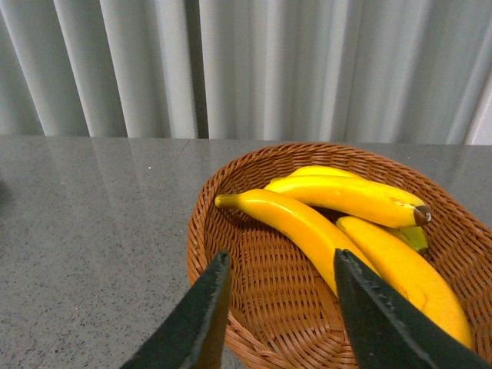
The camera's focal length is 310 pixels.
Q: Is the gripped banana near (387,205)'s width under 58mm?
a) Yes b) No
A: a) Yes
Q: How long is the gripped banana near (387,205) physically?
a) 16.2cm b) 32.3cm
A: a) 16.2cm
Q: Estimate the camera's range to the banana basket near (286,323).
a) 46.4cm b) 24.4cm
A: b) 24.4cm
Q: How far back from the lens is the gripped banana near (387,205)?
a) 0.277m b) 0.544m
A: a) 0.277m
